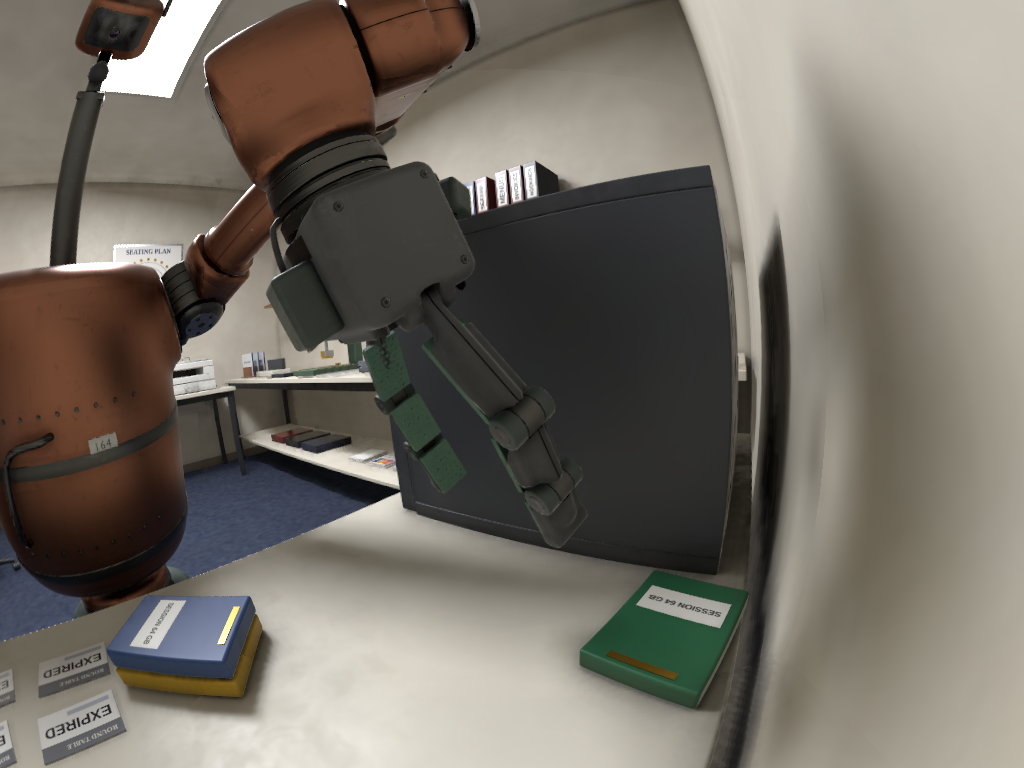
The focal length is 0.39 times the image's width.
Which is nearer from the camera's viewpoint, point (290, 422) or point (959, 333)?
point (959, 333)

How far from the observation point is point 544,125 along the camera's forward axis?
1885 mm

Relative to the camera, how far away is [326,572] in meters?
0.36

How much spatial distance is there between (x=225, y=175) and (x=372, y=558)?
13.678 feet

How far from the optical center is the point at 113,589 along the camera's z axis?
32.6 cm

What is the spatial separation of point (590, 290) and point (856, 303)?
25.9 cm

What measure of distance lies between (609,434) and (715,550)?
0.15 metres

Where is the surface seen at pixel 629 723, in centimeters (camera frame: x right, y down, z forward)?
(7.0, 20.3, 17.1)

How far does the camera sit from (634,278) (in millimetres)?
318

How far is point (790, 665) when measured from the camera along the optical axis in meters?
0.12

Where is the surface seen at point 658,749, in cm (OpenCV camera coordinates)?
(8.2, 20.5, 14.7)

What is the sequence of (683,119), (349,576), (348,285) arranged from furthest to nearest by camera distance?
(683,119)
(349,576)
(348,285)

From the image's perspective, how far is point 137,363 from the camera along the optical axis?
36.9 cm

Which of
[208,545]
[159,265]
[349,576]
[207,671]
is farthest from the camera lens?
[159,265]

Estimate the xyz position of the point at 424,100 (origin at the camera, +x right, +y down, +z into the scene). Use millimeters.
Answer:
(-621, -2013, 2305)

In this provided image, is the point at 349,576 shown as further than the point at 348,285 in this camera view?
Yes

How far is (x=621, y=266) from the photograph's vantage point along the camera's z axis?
322mm

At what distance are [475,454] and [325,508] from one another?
2.19 m

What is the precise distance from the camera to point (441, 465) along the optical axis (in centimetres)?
28.0

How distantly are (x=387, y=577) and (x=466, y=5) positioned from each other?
18.25 inches

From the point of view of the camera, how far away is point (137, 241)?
7.693 feet

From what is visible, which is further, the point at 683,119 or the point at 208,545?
the point at 208,545

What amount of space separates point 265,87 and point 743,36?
0.28m
